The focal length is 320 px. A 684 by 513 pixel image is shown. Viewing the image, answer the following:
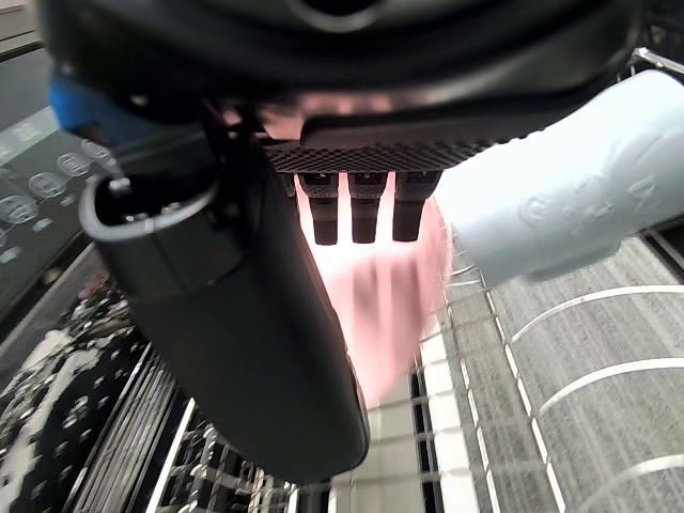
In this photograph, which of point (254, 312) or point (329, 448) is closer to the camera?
point (254, 312)

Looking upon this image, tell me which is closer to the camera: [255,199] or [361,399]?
[255,199]

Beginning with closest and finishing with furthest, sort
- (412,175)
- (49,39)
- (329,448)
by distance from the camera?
(49,39)
(329,448)
(412,175)

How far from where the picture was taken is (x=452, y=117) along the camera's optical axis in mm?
52

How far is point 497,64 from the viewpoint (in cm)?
4.4

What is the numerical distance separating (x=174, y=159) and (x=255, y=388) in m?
0.047

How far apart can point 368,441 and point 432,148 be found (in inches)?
3.43

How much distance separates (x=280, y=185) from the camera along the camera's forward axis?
0.205ft

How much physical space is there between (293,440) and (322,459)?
0.012 meters

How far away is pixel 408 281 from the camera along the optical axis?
0.494 feet

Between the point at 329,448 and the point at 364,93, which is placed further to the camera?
the point at 329,448

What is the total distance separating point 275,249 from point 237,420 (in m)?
0.043

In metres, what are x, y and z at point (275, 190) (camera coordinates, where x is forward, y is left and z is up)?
(0.060, 0.013, 0.013)

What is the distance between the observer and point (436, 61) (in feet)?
0.141

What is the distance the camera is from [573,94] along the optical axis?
0.050 m

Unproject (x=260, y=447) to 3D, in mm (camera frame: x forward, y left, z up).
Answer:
(81, 22, -47)

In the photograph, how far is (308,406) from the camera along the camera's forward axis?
74 mm

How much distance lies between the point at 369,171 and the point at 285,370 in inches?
2.32

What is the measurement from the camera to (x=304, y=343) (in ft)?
0.216

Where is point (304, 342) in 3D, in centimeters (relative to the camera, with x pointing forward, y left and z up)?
(6.6, 0.9, -1.7)

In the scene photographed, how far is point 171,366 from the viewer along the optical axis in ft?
0.206

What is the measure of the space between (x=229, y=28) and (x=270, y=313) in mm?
43

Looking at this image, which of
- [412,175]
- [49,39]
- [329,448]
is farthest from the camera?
[412,175]
